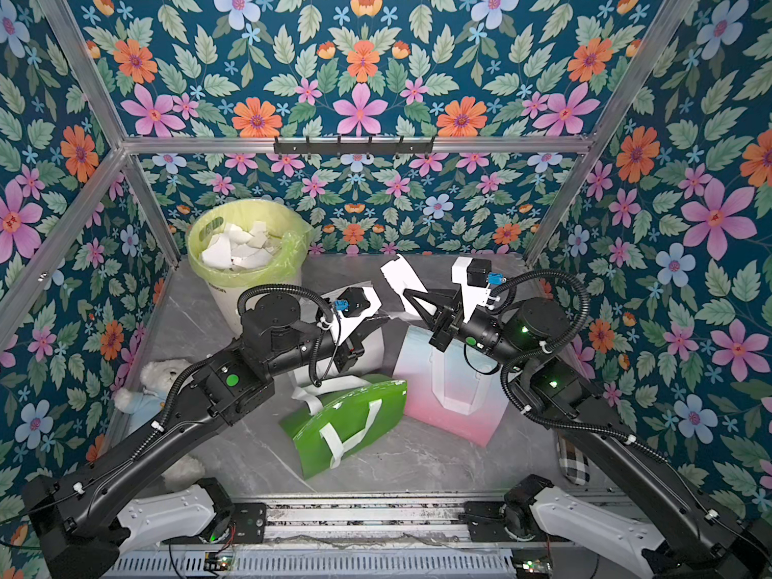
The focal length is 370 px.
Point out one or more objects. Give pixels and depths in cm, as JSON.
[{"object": "green white tote bag", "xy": [340, 418], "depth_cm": 68.7}, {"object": "white perforated cable tray", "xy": [457, 563], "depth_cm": 71.3}, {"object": "torn paper pieces in bin", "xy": [254, 248], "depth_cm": 90.7}, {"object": "black hook rack", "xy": [307, 148], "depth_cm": 92.8}, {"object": "aluminium front base rail", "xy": [306, 527], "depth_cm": 76.5}]
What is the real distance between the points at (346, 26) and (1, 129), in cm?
66.2
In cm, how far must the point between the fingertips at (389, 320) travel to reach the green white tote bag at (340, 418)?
22.8
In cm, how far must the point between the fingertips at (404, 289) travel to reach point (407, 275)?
2.7
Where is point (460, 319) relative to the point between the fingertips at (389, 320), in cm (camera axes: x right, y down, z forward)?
9.5, -0.4, -4.5
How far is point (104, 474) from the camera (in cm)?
40.6
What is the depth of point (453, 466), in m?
0.83
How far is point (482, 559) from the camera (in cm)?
71.4
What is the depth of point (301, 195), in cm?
109.3
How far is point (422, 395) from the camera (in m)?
0.80
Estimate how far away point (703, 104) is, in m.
0.69
